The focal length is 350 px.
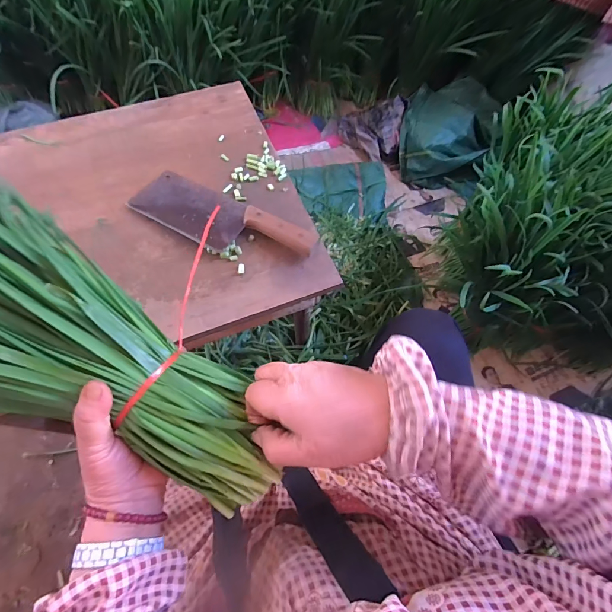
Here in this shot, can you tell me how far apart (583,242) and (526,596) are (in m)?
0.506

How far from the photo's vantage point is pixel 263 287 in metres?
0.484

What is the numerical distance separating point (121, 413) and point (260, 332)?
0.589 m

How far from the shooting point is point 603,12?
797 millimetres

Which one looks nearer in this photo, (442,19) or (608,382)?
(608,382)

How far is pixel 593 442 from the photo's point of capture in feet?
0.701

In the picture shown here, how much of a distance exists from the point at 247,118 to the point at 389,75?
0.724m

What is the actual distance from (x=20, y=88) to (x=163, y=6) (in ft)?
1.878

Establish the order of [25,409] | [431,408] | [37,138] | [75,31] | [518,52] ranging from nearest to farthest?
1. [431,408]
2. [25,409]
3. [37,138]
4. [75,31]
5. [518,52]

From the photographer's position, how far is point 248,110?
24.58 inches

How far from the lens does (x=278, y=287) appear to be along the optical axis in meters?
0.485

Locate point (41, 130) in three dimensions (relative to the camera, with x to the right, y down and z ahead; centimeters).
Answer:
(-43.7, -29.1, 57.7)

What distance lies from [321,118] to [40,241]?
107.9cm

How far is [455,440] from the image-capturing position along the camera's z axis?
22.4cm

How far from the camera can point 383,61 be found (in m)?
1.079

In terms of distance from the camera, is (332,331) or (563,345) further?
(563,345)

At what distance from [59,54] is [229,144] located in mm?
794

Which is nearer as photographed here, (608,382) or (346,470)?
(346,470)

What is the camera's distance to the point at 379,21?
1.005 meters

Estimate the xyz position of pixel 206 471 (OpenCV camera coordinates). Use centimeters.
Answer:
(-7.6, 12.7, 26.9)

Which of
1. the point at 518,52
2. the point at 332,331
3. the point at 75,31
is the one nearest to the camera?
the point at 332,331

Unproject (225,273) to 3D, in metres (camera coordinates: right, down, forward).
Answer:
(-0.112, -0.045, 0.487)

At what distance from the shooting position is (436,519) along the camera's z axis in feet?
1.117
